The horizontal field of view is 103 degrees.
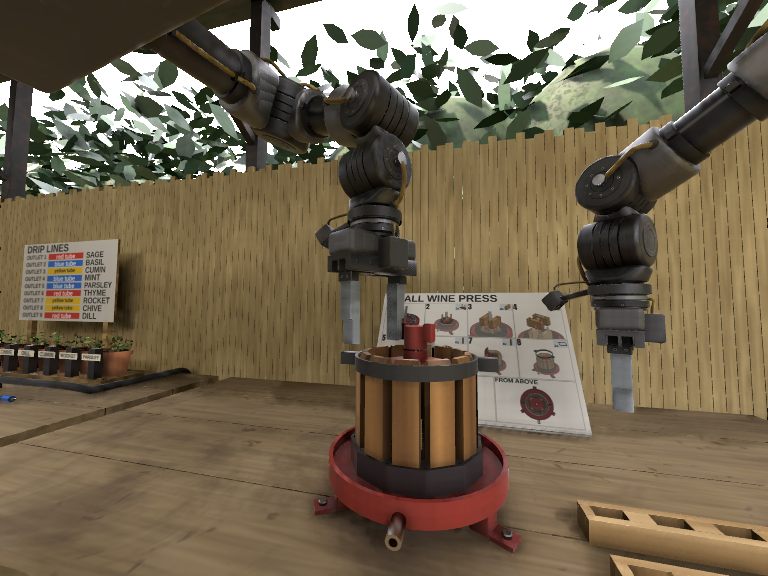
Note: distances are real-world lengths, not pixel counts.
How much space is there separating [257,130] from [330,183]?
504 mm

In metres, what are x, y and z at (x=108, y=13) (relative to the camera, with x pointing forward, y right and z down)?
(0.152, -0.138, -0.138)

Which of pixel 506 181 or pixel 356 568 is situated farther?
pixel 506 181

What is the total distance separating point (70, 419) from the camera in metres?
0.620

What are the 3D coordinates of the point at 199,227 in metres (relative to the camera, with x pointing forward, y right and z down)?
(1.132, -0.689, -0.226)

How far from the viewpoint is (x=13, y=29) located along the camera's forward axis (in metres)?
0.161

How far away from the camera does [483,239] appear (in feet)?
2.879

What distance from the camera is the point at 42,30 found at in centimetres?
16.1

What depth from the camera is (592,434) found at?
0.553 metres

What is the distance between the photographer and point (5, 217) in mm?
1411

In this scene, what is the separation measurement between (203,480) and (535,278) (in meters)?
0.837

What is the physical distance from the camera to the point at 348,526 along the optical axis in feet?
1.046

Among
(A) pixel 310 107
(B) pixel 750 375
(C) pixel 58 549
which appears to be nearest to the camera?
(C) pixel 58 549

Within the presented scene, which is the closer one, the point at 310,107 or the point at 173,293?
the point at 310,107

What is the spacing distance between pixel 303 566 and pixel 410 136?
481mm

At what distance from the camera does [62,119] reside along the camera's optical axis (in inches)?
120.87

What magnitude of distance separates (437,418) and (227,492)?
0.930 feet

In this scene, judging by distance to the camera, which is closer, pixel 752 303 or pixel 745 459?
pixel 745 459

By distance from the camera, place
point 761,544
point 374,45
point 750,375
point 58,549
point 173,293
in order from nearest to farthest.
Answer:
point 761,544 → point 58,549 → point 750,375 → point 173,293 → point 374,45

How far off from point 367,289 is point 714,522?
2.594ft

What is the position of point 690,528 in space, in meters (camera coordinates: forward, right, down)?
(0.289, 0.292, 0.229)

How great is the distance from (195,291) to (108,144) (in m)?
2.426

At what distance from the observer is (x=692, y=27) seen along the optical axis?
2.684 ft
